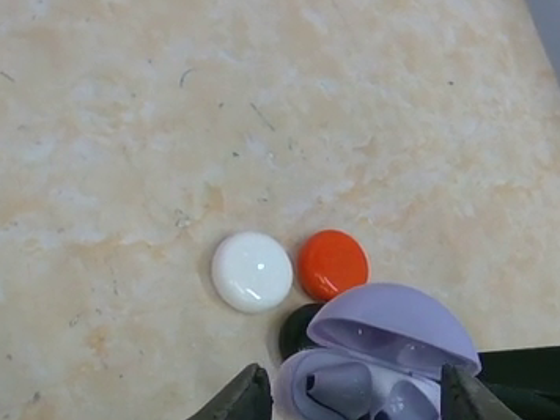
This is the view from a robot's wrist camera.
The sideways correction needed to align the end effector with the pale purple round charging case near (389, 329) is 0.007 m right.
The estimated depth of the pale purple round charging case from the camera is 0.148 m.
